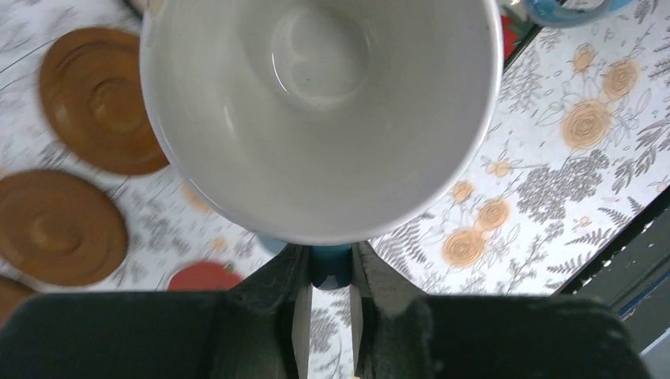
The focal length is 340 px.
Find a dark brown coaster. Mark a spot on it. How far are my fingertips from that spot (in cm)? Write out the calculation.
Where the fingertips would meet: pixel (331, 236), depth ≈ 14.9 cm
Dark brown coaster: pixel (89, 71), depth ≈ 24.5 cm
Forward = object depth − fingertip depth = 24.5 − 14.9 = 9.6 cm
Right of the fingertips ≈ -17.8 cm
Down from the fingertips ≈ -10.7 cm
Distance = √(forward² + right² + down²) = √(9.6² + (-17.8)² + (-10.7)²) = 22.9 cm
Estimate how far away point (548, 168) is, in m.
0.30
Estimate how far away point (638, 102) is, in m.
0.28
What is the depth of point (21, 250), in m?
0.29
